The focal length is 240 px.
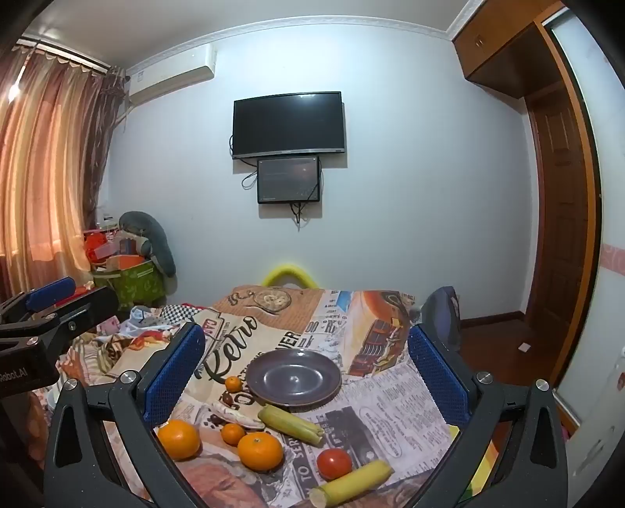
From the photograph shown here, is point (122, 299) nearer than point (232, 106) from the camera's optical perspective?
Yes

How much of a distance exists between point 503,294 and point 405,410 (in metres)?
1.92

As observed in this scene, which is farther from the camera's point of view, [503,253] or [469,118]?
[503,253]

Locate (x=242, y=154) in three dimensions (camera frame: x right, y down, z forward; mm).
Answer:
(-403, -675, 1422)

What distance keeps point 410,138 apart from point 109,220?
2451 mm

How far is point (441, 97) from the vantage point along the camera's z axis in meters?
1.28

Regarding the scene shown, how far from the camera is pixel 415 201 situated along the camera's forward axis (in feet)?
4.81

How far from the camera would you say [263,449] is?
244mm

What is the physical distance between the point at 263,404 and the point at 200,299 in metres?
1.52

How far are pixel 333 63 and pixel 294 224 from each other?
4.025 ft

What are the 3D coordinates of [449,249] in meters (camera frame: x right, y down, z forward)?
(1.024, -0.068, 1.508)

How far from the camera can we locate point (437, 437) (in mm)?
268

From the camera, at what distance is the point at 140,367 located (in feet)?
1.40

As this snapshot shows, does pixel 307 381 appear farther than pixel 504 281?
No

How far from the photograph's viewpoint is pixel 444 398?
0.236 feet

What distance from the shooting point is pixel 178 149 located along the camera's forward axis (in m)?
1.51

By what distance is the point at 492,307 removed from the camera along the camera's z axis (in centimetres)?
157.2

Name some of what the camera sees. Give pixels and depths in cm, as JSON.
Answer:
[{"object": "empty plate", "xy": [294, 378], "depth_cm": 46.2}]
